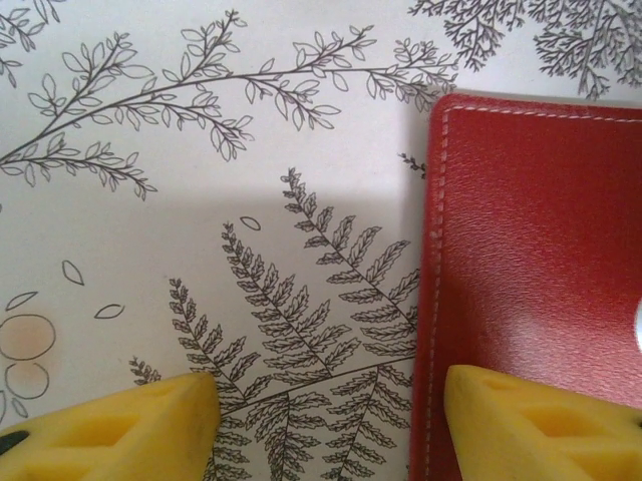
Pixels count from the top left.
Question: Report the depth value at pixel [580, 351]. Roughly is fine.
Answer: 10 cm.

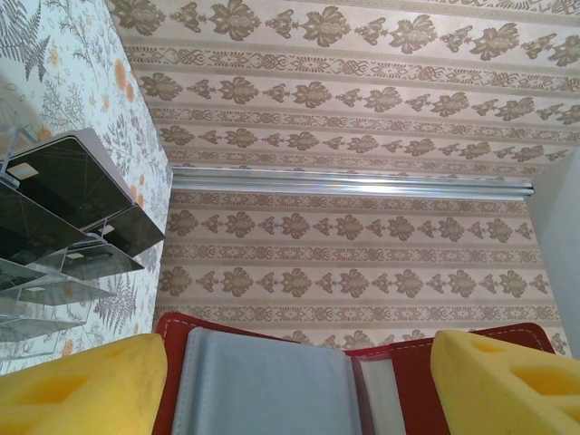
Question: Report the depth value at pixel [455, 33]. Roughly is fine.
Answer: 54 cm.

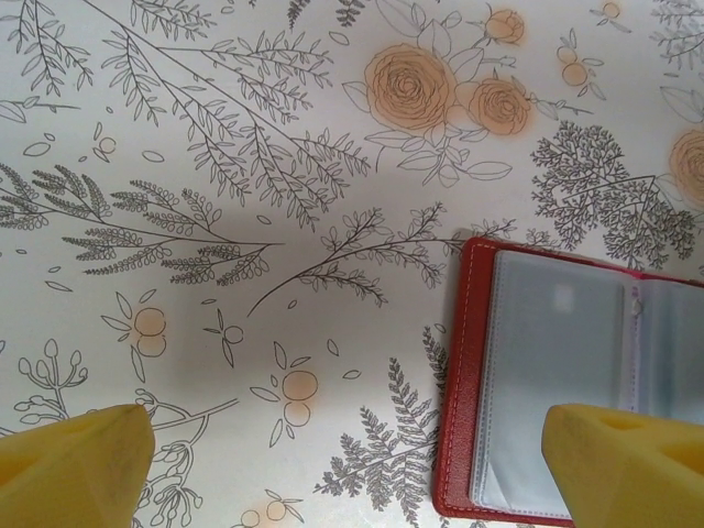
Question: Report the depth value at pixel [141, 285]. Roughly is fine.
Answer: 15 cm.

